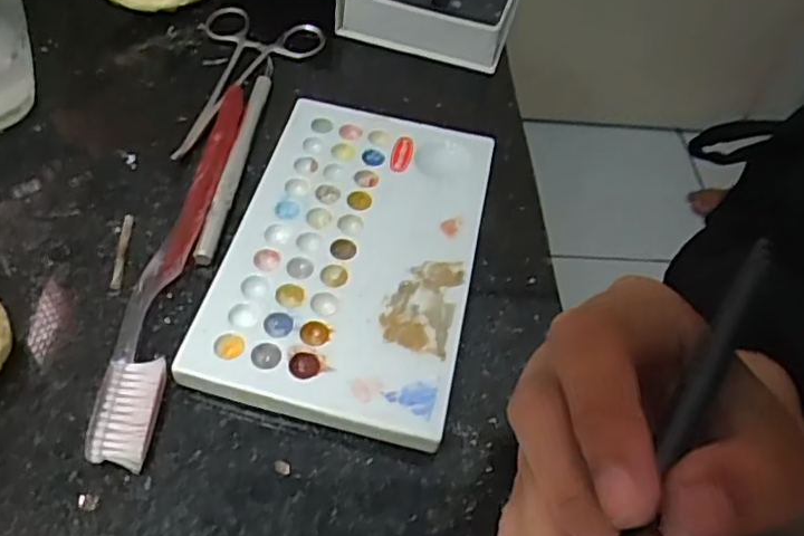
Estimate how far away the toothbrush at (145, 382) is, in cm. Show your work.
Edge pixels: (231, 86), (123, 466)
Physical size across the line of sight ≈ 15.7 cm
Size in the image = √((231 − 123)² + (466 − 86)²) = 395 px
Focal length ≈ 700 px
Distance from the camera = focal length × physical size / size in the image = 700 × 15.7 / 395 = 27.8 cm
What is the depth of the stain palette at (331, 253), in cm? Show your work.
Edge pixels: (367, 111), (302, 420)
Physical size across the line of sight ≈ 12.7 cm
Size in the image = √((367 − 302)² + (420 − 111)²) = 316 px
Distance from the camera = focal length × physical size / size in the image = 700 × 12.7 / 316 = 28.1 cm
